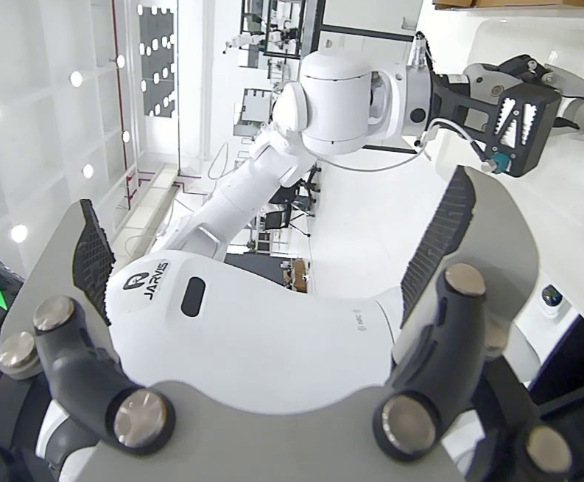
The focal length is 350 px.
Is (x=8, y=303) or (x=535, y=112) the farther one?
(x=8, y=303)

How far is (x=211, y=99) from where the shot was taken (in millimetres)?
6152

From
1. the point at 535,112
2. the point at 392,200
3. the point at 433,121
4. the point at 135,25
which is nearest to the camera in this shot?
the point at 535,112

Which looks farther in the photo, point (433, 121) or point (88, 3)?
point (88, 3)

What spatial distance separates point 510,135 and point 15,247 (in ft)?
17.846

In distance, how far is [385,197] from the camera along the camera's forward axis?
298.9cm

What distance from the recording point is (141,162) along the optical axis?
22.313ft

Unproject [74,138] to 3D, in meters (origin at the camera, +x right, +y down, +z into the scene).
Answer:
(-3.339, -1.519, 5.003)

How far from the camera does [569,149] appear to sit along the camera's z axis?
381 mm

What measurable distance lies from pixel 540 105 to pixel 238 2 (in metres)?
6.501

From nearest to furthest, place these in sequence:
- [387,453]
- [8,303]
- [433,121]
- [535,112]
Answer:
[387,453] < [535,112] < [433,121] < [8,303]

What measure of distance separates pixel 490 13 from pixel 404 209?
2189 mm

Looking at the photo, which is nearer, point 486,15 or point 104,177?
point 486,15

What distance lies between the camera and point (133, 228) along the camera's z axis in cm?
644.0

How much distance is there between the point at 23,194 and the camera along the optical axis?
426.2 cm

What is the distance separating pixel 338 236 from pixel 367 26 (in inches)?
133.66

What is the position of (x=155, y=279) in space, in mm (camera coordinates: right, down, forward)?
(-181, 50, 461)

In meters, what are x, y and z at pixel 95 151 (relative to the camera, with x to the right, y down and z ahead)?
(-3.294, -1.437, 5.502)

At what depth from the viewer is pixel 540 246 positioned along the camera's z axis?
1.405 ft

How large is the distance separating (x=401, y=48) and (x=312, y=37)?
0.275 m

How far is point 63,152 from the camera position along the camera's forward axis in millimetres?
4782

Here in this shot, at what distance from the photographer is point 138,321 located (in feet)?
1.352

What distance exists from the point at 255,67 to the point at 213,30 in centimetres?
101.8
